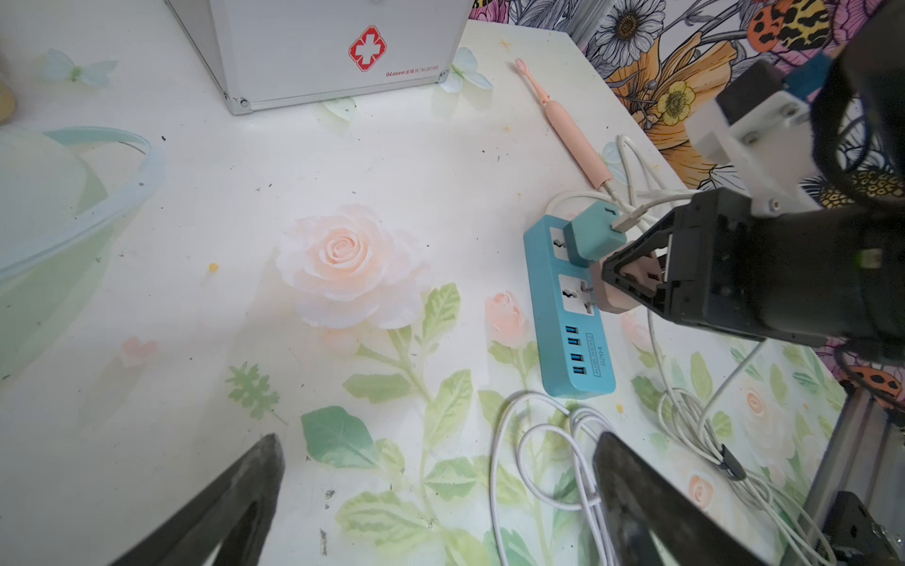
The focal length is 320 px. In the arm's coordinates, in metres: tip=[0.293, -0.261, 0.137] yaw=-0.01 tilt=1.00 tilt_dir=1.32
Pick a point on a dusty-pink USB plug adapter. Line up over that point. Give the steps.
Dusty-pink USB plug adapter: pixel (619, 298)
Going straight down, the gripper lands at: (372, 453)
Error right in the image ≈ 0.182 m
Error up in the image ≈ 0.105 m
Image right, in the arm's axes = (cos(yaw), sin(yaw)) = (cos(-0.01), sin(-0.01)) = (1.000, -0.010)
Image up, in the arm's axes = (-sin(yaw), cos(yaw)) = (0.010, 1.000)
Move = error right × image right + error up × image up = 0.182 × (1.000, -0.010) + 0.105 × (0.010, 1.000) = (0.183, 0.103) m
New position = tip + move = (0.293, -0.261) + (0.183, 0.103) = (0.476, -0.158) m
Length of the move = √(0.183² + 0.103²) = 0.210 m
Already lined up (within 0.02 m)? 0.210 ≥ 0.02, so no
